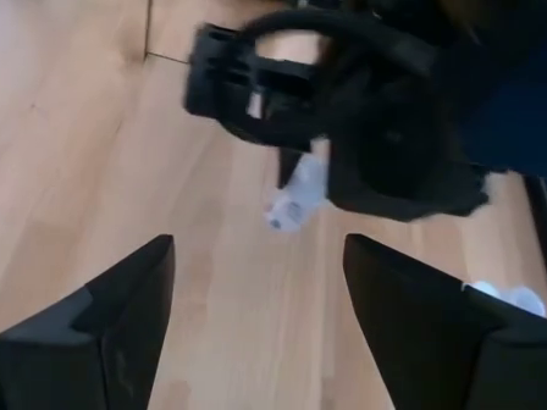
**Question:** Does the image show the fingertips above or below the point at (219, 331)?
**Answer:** above

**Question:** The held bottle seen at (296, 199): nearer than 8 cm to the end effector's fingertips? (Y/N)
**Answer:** N

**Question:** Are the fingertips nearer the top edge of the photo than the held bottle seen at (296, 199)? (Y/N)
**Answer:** N

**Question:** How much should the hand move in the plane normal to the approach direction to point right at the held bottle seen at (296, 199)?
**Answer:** 4.0 cm to the right and 5.2 cm down

